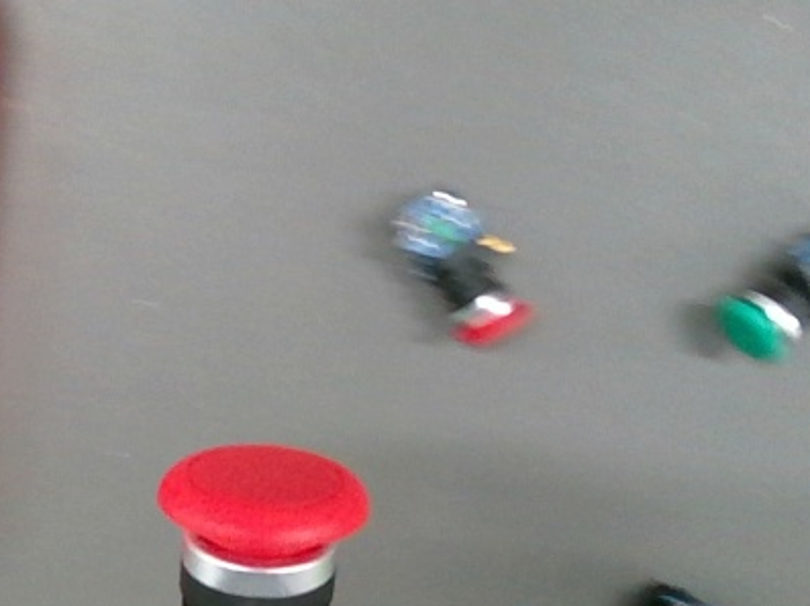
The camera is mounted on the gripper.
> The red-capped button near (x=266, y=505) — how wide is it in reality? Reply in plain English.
39 millimetres wide.
